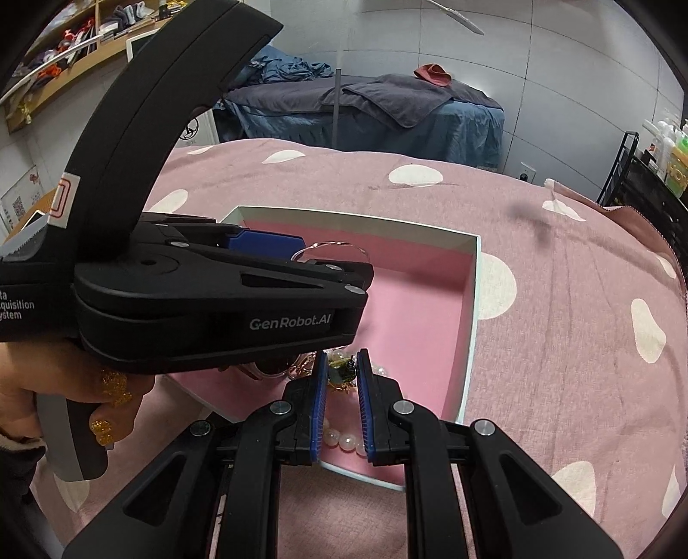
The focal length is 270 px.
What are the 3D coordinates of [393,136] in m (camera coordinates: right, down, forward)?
(0.145, -0.446, 0.665)

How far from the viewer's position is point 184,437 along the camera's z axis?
5.7cm

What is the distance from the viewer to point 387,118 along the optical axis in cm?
62.5

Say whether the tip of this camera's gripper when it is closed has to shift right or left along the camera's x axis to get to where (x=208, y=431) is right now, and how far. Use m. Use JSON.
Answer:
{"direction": "left", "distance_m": 0.040}

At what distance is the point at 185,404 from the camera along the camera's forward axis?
0.484ft

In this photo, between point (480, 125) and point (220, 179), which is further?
point (480, 125)

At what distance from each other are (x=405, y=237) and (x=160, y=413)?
21.8cm

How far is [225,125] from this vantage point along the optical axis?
1375 mm

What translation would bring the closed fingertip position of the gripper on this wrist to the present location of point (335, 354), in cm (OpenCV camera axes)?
(-0.5, -0.4, 0.1)

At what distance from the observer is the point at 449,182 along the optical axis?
11.28 inches

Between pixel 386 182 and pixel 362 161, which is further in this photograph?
pixel 362 161

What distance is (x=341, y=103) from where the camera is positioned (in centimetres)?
65.1

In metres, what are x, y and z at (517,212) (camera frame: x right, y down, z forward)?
(0.189, -0.084, 0.233)

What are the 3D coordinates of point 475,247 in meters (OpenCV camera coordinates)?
(0.082, -0.026, 0.148)

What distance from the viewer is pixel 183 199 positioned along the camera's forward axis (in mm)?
316

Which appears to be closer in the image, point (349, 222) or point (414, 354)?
point (414, 354)

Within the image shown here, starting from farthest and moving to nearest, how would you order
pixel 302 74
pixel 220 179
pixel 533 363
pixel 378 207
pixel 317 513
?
pixel 302 74 → pixel 220 179 → pixel 378 207 → pixel 533 363 → pixel 317 513

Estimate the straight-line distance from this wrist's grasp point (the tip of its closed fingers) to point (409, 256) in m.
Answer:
0.096

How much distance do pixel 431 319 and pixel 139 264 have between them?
0.167 metres

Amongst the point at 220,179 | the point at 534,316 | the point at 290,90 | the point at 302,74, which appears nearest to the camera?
the point at 534,316

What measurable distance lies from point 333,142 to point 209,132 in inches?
36.78

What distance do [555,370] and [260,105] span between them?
148.5 cm

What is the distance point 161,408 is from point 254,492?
0.155 m

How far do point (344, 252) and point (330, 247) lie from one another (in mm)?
12

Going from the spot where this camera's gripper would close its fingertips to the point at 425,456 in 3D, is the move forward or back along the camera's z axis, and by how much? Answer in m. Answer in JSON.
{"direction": "back", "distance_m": 0.074}

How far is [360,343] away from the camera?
16.9 cm

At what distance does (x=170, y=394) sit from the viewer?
0.495 feet
